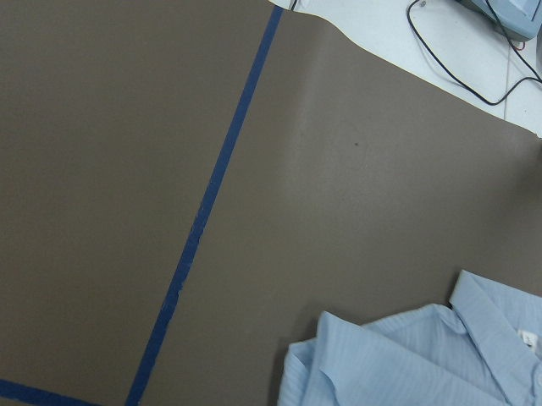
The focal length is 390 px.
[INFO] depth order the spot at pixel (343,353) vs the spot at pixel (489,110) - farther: The spot at pixel (489,110).
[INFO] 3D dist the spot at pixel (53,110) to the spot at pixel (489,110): 61.4cm.
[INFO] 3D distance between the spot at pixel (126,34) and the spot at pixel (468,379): 44.7cm.
